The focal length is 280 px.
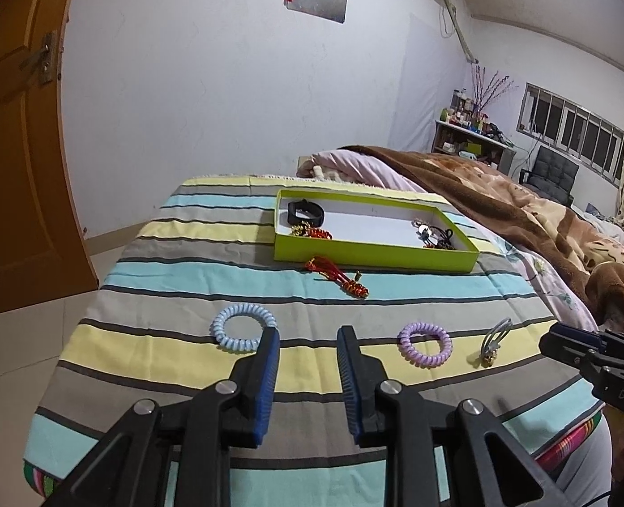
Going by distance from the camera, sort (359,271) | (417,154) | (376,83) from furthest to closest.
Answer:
1. (376,83)
2. (417,154)
3. (359,271)

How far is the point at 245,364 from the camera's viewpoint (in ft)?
0.294

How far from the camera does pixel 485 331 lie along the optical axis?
0.252m

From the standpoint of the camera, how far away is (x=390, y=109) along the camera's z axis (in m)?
1.767

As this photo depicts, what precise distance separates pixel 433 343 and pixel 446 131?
260.7 cm

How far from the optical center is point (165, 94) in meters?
0.938

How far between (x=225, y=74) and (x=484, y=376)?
1394 millimetres

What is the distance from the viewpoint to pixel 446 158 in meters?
1.115

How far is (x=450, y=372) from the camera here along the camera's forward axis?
204 millimetres

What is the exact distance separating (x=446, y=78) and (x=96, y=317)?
2.832 m

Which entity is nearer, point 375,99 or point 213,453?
point 213,453

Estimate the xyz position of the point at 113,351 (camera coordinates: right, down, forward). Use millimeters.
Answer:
(-164, 80, 174)

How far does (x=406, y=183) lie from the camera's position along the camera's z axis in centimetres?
71.0

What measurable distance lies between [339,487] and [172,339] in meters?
0.170

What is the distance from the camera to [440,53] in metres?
1.737

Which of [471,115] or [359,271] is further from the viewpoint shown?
[471,115]

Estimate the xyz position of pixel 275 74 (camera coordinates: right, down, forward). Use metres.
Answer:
(-0.179, -0.917, 1.188)

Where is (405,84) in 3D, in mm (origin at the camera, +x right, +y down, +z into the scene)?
(718, -1291, 1728)

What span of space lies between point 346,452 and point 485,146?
8.947 feet

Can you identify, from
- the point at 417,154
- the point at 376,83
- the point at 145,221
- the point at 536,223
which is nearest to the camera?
the point at 536,223

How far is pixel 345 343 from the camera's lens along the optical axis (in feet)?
0.339

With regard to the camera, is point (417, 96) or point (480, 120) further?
point (480, 120)

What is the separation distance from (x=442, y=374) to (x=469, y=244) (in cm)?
22.6
